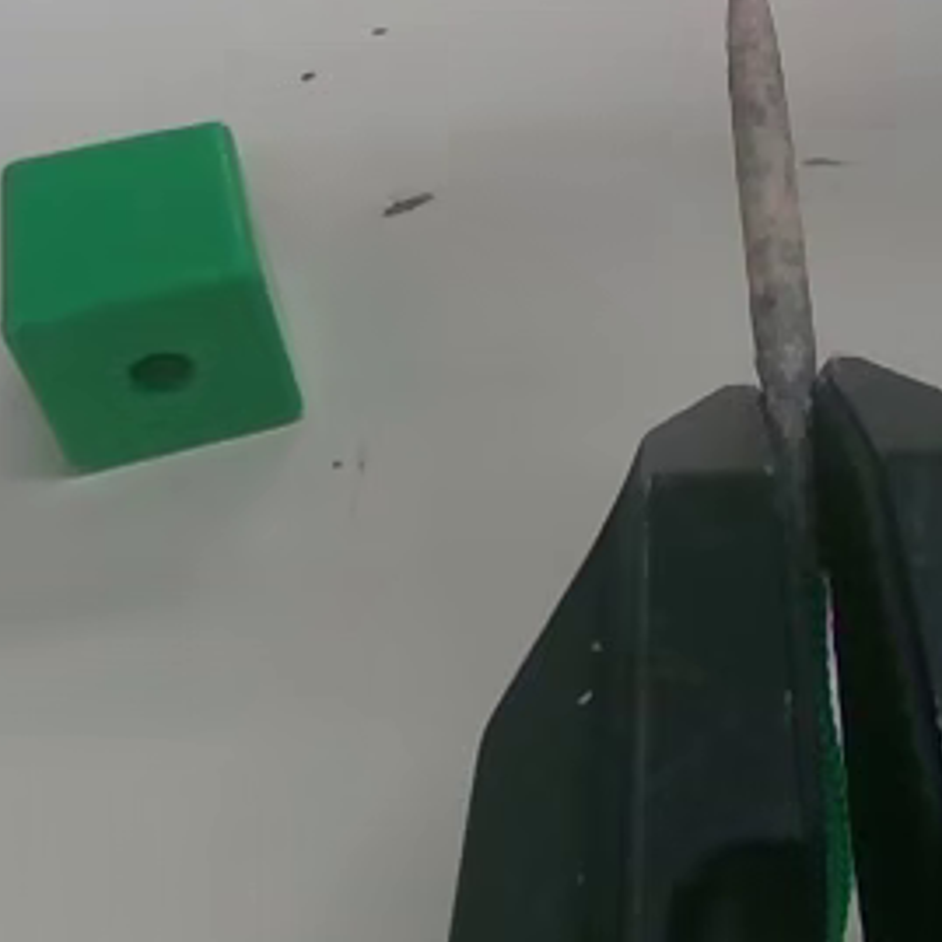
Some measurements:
Am I right that the green cube located at (145, 292) is wider than 14 mm?
Answer:
Yes.
How far is the green cube located at (145, 292) from where the picture was taken? In millimeters, please.
Answer:
155 mm.
